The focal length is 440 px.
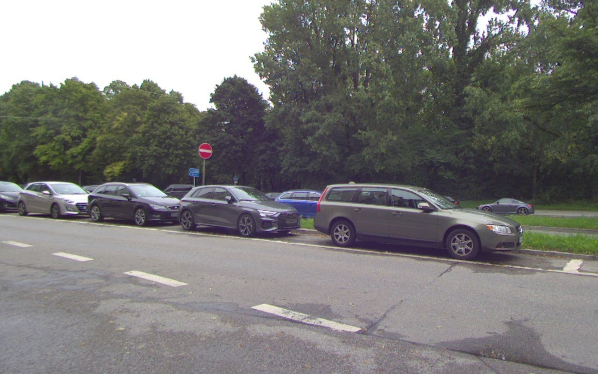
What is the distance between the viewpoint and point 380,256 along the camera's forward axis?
8.70 meters

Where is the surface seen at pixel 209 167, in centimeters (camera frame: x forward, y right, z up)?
(5790, -1177, 247)

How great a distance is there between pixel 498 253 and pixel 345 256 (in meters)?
3.48

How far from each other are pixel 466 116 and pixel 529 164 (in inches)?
315

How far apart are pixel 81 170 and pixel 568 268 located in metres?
75.2

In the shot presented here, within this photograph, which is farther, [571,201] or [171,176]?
[171,176]

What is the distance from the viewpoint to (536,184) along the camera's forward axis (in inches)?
1762

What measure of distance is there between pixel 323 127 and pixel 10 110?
5579cm

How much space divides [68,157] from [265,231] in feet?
204

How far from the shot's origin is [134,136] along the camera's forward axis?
6093 centimetres

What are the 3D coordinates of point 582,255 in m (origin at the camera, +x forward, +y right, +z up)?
(9.27, 5.95, -1.38)

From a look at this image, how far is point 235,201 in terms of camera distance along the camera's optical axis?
12.5 metres

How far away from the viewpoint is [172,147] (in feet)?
188

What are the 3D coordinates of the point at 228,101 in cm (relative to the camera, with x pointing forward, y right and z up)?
(5328, -851, 998)

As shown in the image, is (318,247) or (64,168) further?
(64,168)

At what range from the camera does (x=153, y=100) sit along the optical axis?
6042 cm

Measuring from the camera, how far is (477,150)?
148ft

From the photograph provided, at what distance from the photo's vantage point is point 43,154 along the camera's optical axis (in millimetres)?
64917

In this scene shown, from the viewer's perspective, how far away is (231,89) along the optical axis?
175ft

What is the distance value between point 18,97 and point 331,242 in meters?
78.6

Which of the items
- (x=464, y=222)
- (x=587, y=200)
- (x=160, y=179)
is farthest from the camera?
(x=160, y=179)

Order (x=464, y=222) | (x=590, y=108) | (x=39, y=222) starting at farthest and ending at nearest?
1. (x=590, y=108)
2. (x=39, y=222)
3. (x=464, y=222)

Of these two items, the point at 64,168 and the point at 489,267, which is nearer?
the point at 489,267
